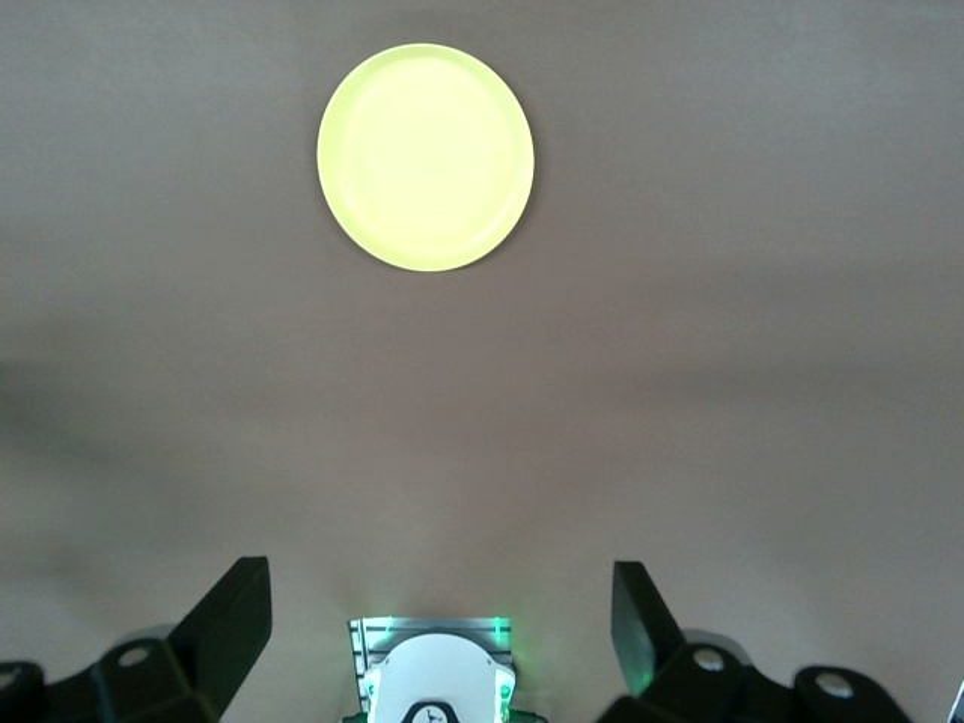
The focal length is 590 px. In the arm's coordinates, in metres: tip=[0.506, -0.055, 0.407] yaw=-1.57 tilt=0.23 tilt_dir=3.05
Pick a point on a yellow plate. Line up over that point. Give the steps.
Yellow plate: pixel (427, 158)
Going straight down, the gripper lands at: (477, 282)
Gap right in the picture ≈ -0.041 m
Gap up in the picture ≈ 0.111 m
Picture right, in the arm's axes = (cos(yaw), sin(yaw)) = (cos(-1.57), sin(-1.57)) = (0.001, -1.000)
Picture up, in the arm's axes = (-sin(yaw), cos(yaw)) = (1.000, 0.001)
Move = gap right · picture right + gap up · picture up = -0.041 · (0.001, -1.000) + 0.111 · (1.000, 0.001) = (0.111, 0.041) m
Target = tip + move = (0.506, -0.055) + (0.111, 0.041) = (0.617, -0.014) m
Distance to move = √(0.111² + 0.041²) = 0.118 m
Lined up before the move (within 0.02 m)? 0.118 ≥ 0.02, so no
